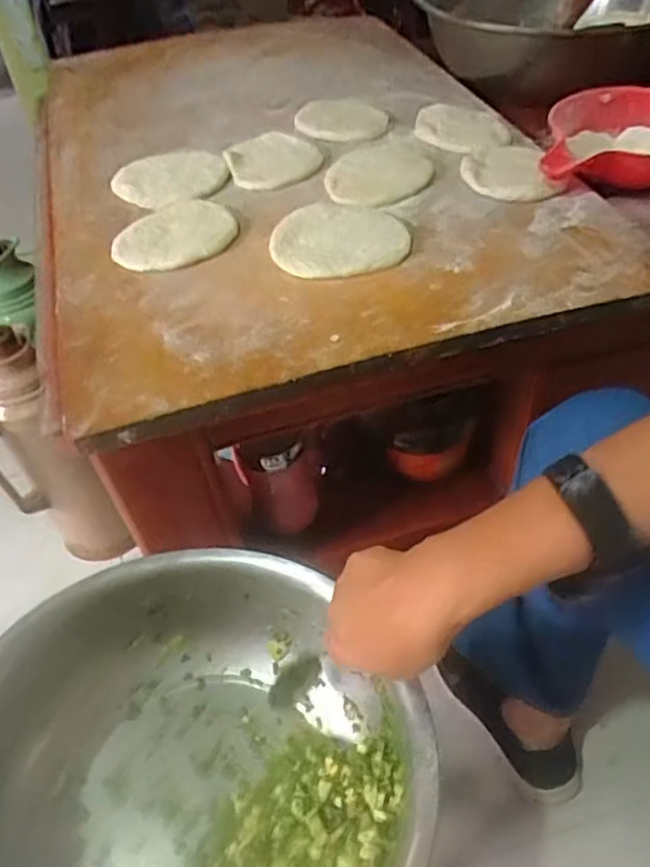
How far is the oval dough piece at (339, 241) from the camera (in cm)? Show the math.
Edge pixels: (268, 241), (411, 241)
Real size ≈ 12.7 cm
Size in pixels = 411 - 268 = 143 px
Focal length ≈ 660 px
Distance from the camera = focal length × real size / size in pixels = 660 × 12.7 / 143 = 58.6 cm
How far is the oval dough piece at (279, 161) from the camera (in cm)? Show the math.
Edge pixels: (231, 178), (318, 146)
Real size ≈ 9.5 cm
Size in pixels = √((318 - 231)² + (178 - 146)²) = 93 px
Distance from the camera = focal length × real size / size in pixels = 660 × 9.5 / 93 = 67.4 cm
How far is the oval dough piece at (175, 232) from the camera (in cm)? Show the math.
Edge pixels: (111, 260), (234, 215)
Real size ≈ 11.9 cm
Size in pixels = √((234 - 111)² + (260 - 215)²) = 131 px
Distance from the camera = focal length × real size / size in pixels = 660 × 11.9 / 131 = 60.0 cm
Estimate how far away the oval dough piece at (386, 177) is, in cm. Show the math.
Edge pixels: (327, 193), (432, 161)
Real size ≈ 11.1 cm
Size in pixels = √((432 - 327)² + (193 - 161)²) = 110 px
Distance from the camera = focal length × real size / size in pixels = 660 × 11.1 / 110 = 66.6 cm
